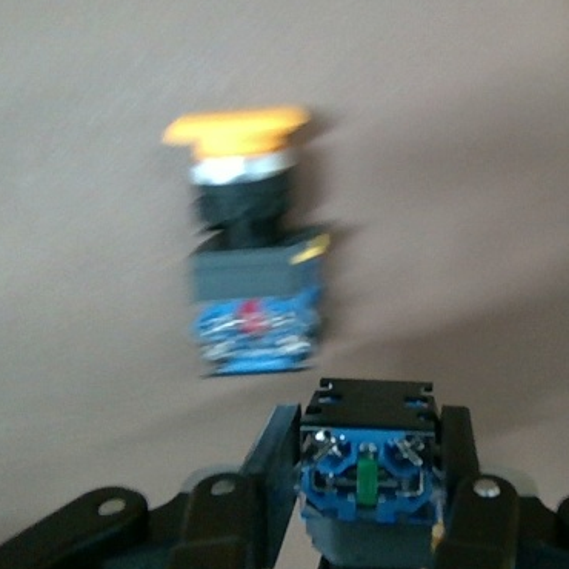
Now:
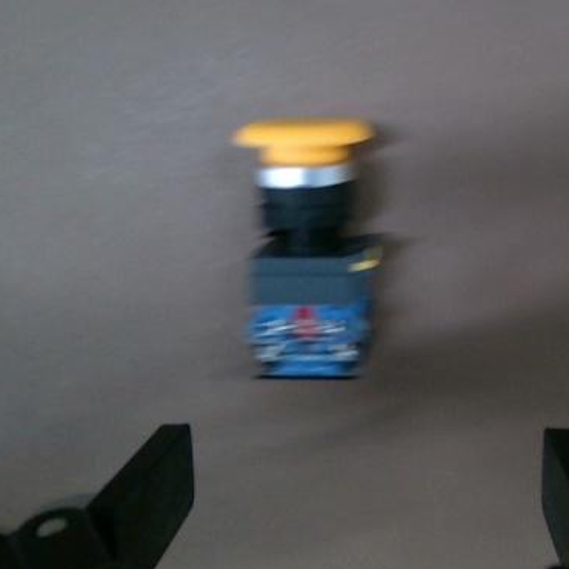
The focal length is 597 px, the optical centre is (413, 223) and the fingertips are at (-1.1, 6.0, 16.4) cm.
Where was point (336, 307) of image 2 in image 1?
[282, 298]
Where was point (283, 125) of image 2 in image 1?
[215, 116]
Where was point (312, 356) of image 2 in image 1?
[262, 350]
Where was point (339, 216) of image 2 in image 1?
[278, 205]
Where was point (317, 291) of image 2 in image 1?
[261, 283]
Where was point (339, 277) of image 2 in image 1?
[282, 268]
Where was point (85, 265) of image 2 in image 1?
[28, 273]
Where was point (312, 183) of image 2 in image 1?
[249, 174]
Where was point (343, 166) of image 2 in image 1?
[279, 154]
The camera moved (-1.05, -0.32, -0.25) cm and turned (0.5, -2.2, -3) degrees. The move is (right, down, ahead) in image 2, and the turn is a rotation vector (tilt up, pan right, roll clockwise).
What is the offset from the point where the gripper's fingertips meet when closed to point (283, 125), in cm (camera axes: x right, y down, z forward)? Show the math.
In image 1: (215, 116)
Lens distortion: small
With the camera's turn undone = (215, 116) rotated by (-0.5, 2.2, 3) degrees = (246, 113)
Parallax in x = 246 − 283 = -37 px
Pixels from centre = 246 − 413 = -167 px
Depth = (focal length × move right − pixels from centre × move ahead) / parallax = (597 × (-1.05) − (-167) × (-0.25)) / (-37) = (-626.85 − 41.75) / (-37) = -668.6 / (-37) = 18.1 cm
Right of the camera = (x − centre x) × depth / focal length = (283 − 413) × 18.1 / 597 = -3.9 cm
Down from the camera = (y − centre y) × depth / focal length = (125 − 223) × 18.1 / 597 = -3.0 cm
Offset = (right, down, depth) − fingertips = (-3.9, -3.0, 18.1) − (-1.1, 6.0, 16.4) = (-2.8, -9.0, 1.7) cm
Would the fingertips close on that exact spot? no
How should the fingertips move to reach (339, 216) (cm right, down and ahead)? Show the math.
In image 1: (278, 205)
Lens distortion: small
With the camera's turn undone = (278, 205) rotated by (-0.5, 2.2, 3) degrees = (303, 204)
Parallax in x = 303 − 339 = -36 px
Pixels from centre = 303 − 413 = -110 px
Depth = (focal length × move right − pixels from centre × move ahead) / parallax = (597 × (-1.05) − (-110) × (-0.25)) / (-36) = (-626.85 − 27.5) / (-36) = -654.35 / (-36) = 18.2 cm
Right of the camera = (x − centre x) × depth / focal length = (339 − 413) × 18.2 / 597 = -2.3 cm
Down from the camera = (y − centre y) × depth / focal length = (216 − 223) × 18.2 / 597 = -0.2 cm
Offset = (right, down, depth) − fingertips = (-2.3, -0.2, 18.2) − (-1.1, 6.0, 16.4) = (-1.2, -6.2, 1.8) cm
Would the fingertips close on that exact spot? no
